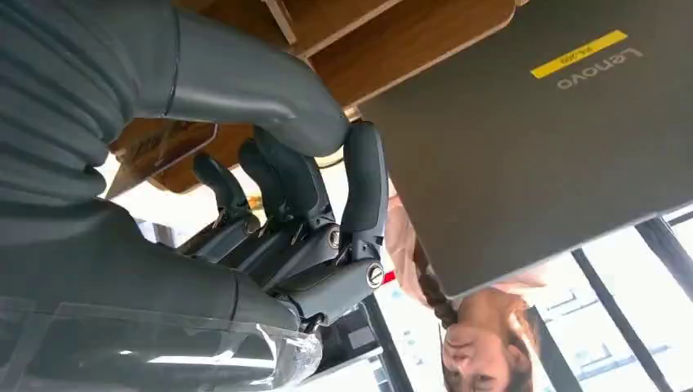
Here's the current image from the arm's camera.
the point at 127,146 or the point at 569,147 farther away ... the point at 569,147
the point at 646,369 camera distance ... 2572 millimetres
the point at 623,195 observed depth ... 211 millimetres
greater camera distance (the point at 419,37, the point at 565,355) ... the point at 565,355
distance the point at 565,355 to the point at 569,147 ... 3224 millimetres
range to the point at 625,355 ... 2638 millimetres
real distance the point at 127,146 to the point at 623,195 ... 276 millimetres
